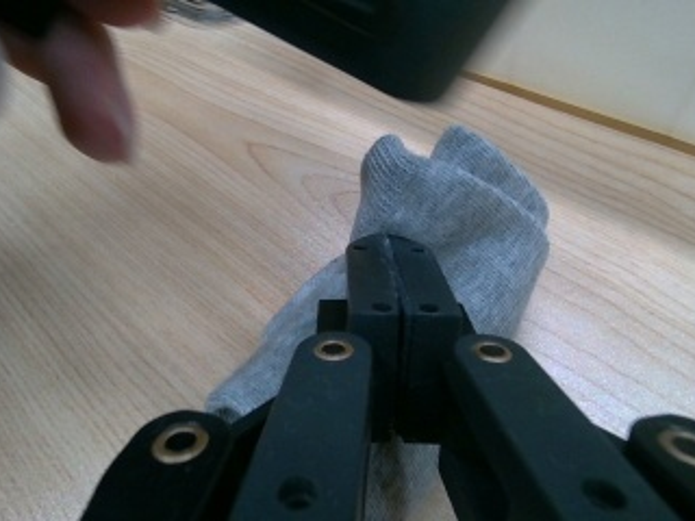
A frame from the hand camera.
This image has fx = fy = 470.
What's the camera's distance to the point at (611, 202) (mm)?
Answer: Approximately 145 millimeters.
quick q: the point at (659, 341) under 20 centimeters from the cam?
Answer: yep
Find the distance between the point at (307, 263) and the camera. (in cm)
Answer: Roughly 14.3 centimeters from the viewpoint.
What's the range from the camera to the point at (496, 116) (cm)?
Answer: Around 17.6 centimeters.
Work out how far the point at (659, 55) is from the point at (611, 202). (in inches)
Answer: Somewhere around 1.8 inches.
